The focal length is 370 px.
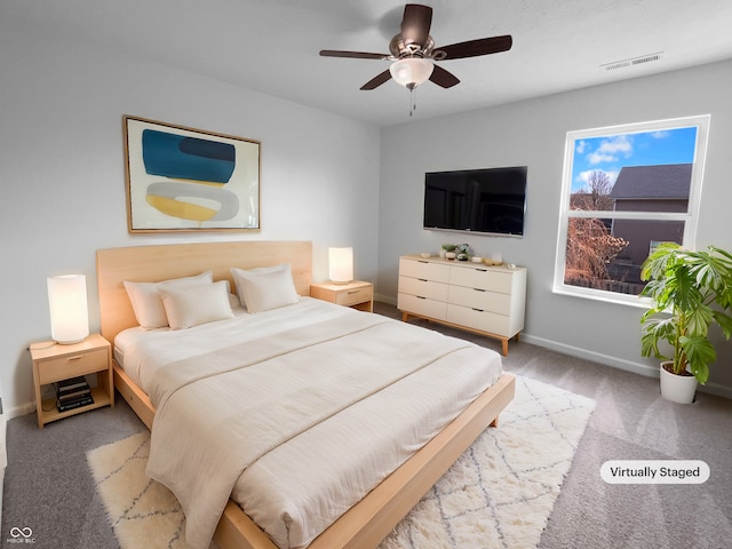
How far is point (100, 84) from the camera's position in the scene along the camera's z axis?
2.71 meters

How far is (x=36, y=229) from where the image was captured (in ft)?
8.29

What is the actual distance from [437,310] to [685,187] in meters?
2.49

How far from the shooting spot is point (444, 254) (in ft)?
14.5

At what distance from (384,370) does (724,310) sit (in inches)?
113

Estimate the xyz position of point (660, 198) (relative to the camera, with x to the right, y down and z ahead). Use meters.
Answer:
(2.59, -0.67, 3.23)

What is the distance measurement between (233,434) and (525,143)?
3.81m

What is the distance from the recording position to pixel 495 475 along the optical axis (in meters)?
2.04

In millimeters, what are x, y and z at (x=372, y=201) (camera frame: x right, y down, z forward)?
(89, -1028, 5199)

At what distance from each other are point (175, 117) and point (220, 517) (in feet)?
10.00

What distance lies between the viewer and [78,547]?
5.10 ft

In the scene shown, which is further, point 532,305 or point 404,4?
point 532,305

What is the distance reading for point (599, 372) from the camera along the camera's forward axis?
133 inches

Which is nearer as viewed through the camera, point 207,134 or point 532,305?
point 207,134

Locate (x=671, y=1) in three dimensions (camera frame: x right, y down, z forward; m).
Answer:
(1.69, -1.51, 2.03)

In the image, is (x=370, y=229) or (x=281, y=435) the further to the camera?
(x=370, y=229)

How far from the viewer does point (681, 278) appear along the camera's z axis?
2.59m

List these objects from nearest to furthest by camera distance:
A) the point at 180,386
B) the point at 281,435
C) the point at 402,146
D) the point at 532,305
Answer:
the point at 281,435, the point at 180,386, the point at 532,305, the point at 402,146

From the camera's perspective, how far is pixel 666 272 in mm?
2748

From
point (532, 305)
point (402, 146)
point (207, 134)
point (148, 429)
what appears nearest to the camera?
point (148, 429)

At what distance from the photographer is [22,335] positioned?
2.53m

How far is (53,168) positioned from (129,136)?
0.57 metres

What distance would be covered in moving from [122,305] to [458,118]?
3.95 m
